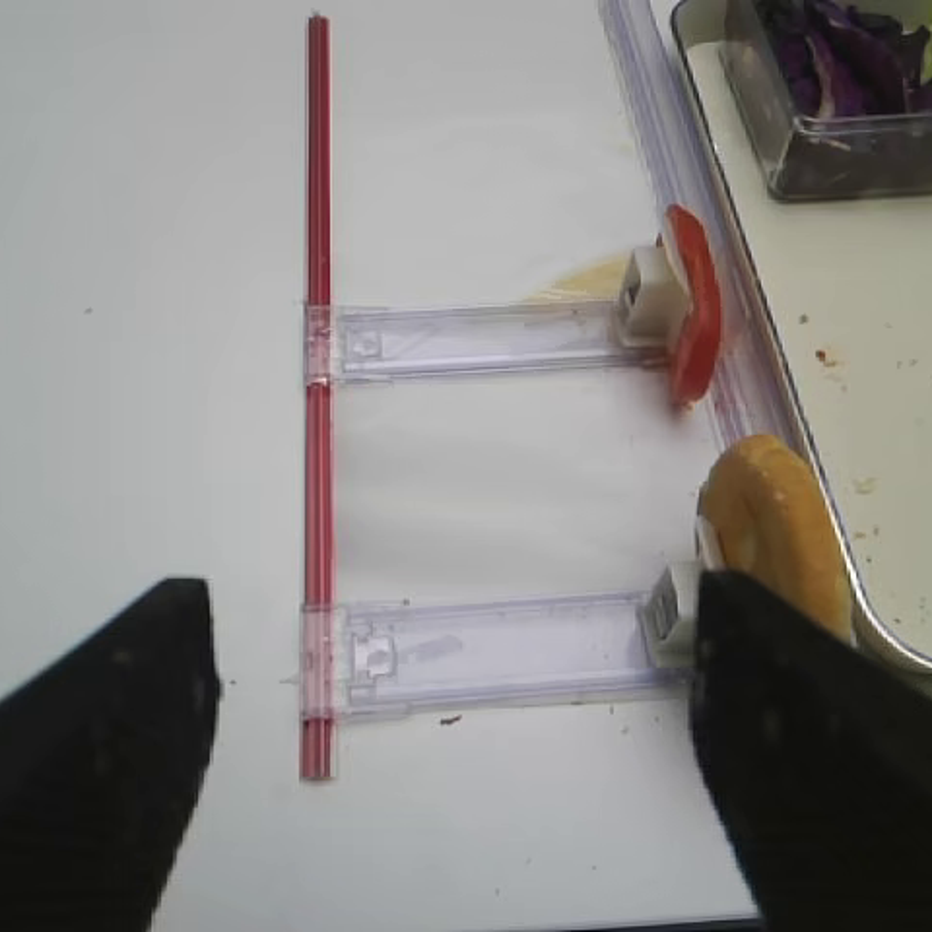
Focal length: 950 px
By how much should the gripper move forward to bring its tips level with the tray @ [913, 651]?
Roughly 158 millimetres.
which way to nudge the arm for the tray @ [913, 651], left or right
Going by the photo, right.
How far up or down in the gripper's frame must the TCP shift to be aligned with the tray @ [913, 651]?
Move the gripper 113 millimetres down.
